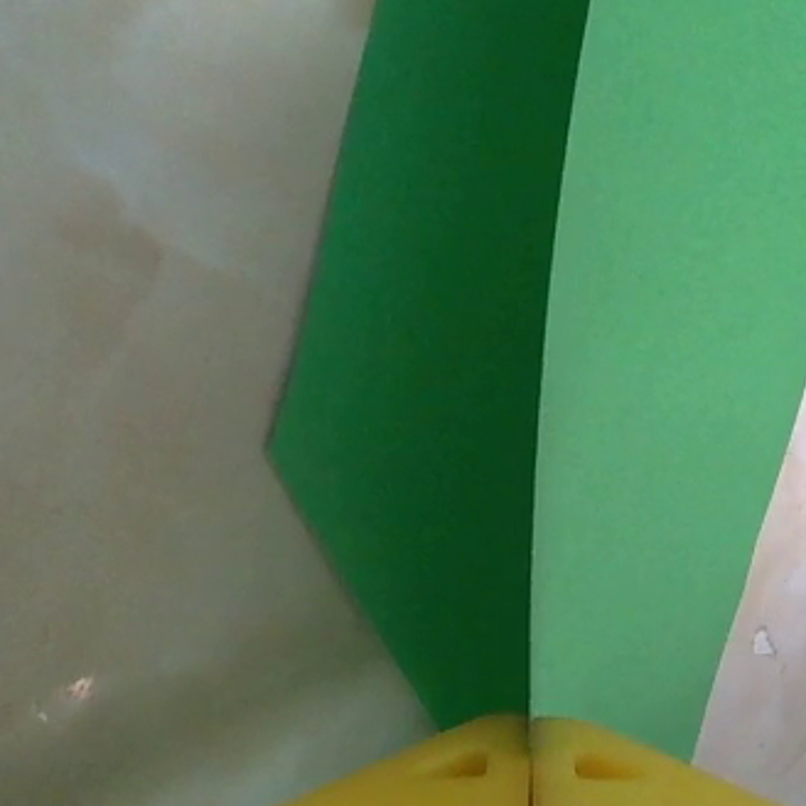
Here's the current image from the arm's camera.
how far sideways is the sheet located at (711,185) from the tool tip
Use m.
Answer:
right 0.021 m
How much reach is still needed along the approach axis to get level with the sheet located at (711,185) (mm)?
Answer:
around 47 mm
